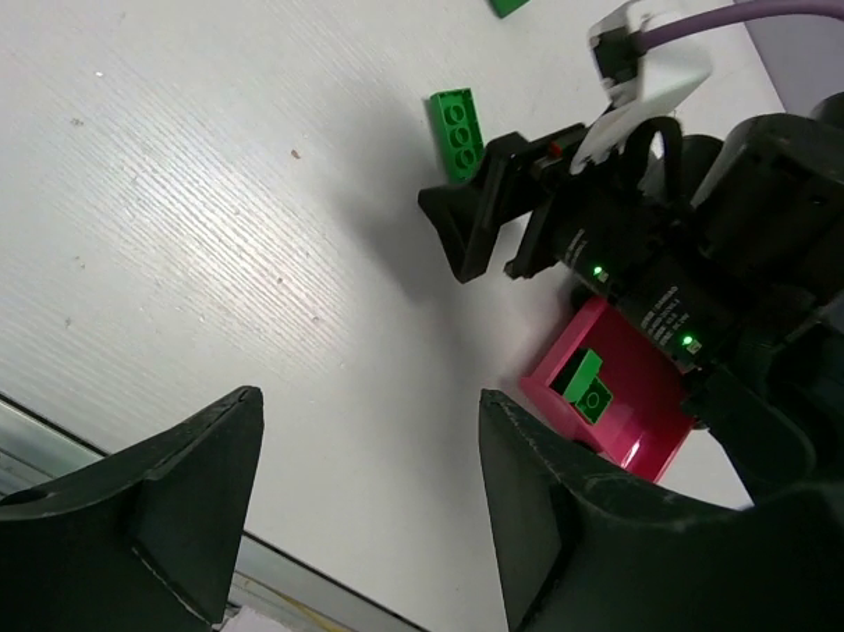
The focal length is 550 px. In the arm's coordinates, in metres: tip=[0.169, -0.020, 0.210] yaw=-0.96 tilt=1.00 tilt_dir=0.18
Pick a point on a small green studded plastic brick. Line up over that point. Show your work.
Small green studded plastic brick: at (451, 107)
Spot straight below the gripper: (192, 363)
Gap right in the picture ~ 0.174 m
Gap up in the picture ~ 0.180 m
Picture right, in the arm's axes = (cos(yaw), sin(yaw)) = (cos(-0.96), sin(-0.96)) = (0.574, -0.819)
Picture up, in the arm's axes = (-sin(yaw), cos(yaw)) = (0.819, 0.574)
Move = gap right * picture right + gap up * picture up = 0.174 * (0.574, -0.819) + 0.180 * (0.819, 0.574) = (0.247, -0.039) m
Goal = tip + move = (0.169, -0.020) + (0.247, -0.039) = (0.416, -0.059) m
Length of the move = sqrt(0.247**2 + (-0.039)**2) = 0.250 m
Lined up before the move (within 0.02 m)? 0.250 >= 0.02, so no
